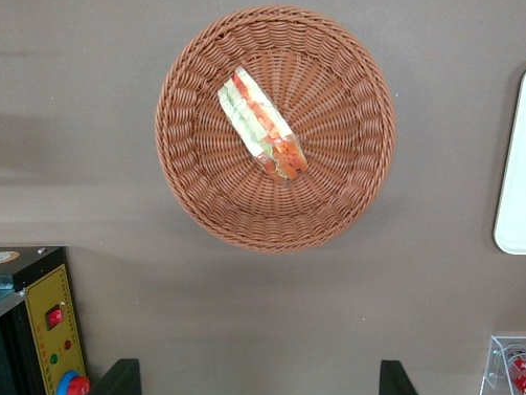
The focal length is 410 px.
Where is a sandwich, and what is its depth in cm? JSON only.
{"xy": [259, 126], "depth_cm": 43.5}
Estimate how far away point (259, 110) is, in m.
0.449
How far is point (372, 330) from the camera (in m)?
0.634
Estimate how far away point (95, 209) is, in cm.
57.9
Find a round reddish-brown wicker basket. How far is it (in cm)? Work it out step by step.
Location: (197, 189)
Edge pixels: (265, 8), (284, 250)
Apparent size = √((284 - 265)² + (250 - 8)²) = 243 px
True size ≈ 28.8 cm
Depth = focal length × true size / apparent size = 410 × 28.8 / 243 = 48.6 cm
